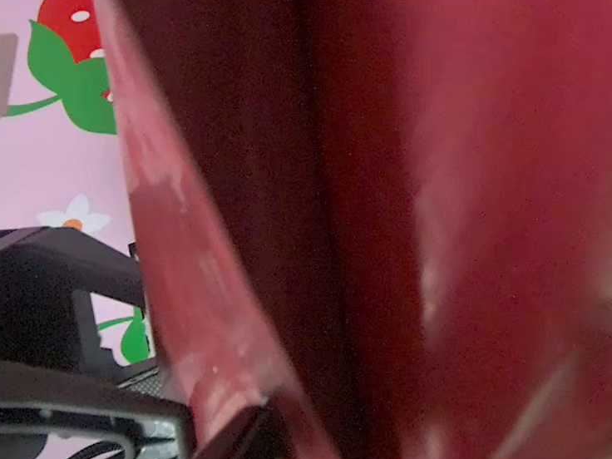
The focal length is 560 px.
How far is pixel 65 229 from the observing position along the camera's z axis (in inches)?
9.41

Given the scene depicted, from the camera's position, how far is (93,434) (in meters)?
0.173

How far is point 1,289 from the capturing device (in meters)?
0.225

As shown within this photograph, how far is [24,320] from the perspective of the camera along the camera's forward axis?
233 mm

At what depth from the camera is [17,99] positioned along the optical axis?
0.647 meters
